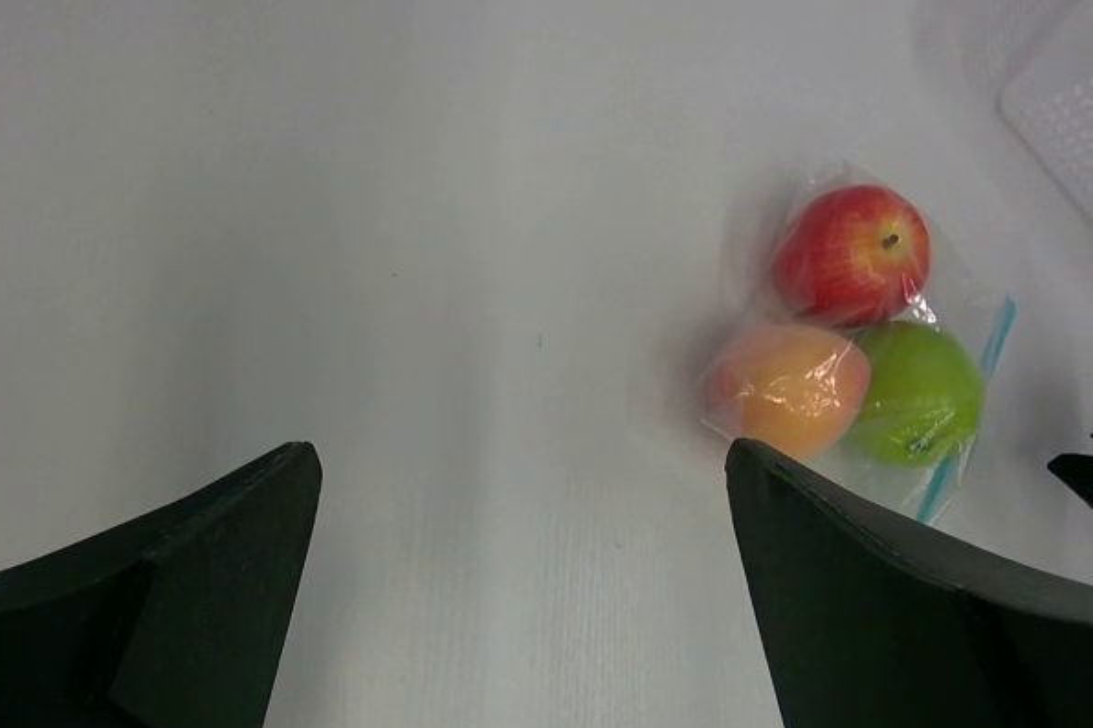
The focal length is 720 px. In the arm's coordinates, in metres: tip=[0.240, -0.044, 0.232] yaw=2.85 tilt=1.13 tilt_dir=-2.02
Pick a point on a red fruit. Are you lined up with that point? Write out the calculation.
Red fruit: at (850, 264)
Where the gripper would land if lowered vertically: (390, 508)
Error right in the image ~ 0.233 m
Error up in the image ~ 0.128 m
Image right, in the arm's axes = (cos(yaw), sin(yaw)) = (cos(2.85), sin(2.85)) = (-0.958, 0.287)
Image up, in the arm's axes = (-sin(yaw), cos(yaw)) = (-0.287, -0.958)
Move = error right * image right + error up * image up = 0.233 * (-0.958, 0.287) + 0.128 * (-0.287, -0.958) = (-0.260, -0.056) m
New position = tip + move = (0.240, -0.044) + (-0.260, -0.056) = (-0.020, -0.100) m
Distance to move = sqrt((-0.260)**2 + (-0.056)**2) = 0.266 m
Lined up (within 0.02 m)? 0.266 >= 0.02, so no
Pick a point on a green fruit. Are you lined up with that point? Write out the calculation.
Green fruit: at (923, 402)
Where the gripper would land if lowered vertically: (390, 508)
Error right in the image ~ 0.265 m
Error up in the image ~ 0.053 m
Image right, in the arm's axes = (cos(yaw), sin(yaw)) = (cos(2.85), sin(2.85)) = (-0.958, 0.287)
Image up, in the arm's axes = (-sin(yaw), cos(yaw)) = (-0.287, -0.958)
Move = error right * image right + error up * image up = 0.265 * (-0.958, 0.287) + 0.053 * (-0.287, -0.958) = (-0.269, 0.025) m
New position = tip + move = (0.240, -0.044) + (-0.269, 0.025) = (-0.029, -0.019) m
Distance to move = sqrt((-0.269)**2 + 0.025**2) = 0.270 m
Lined up (within 0.02 m)? 0.270 >= 0.02, so no
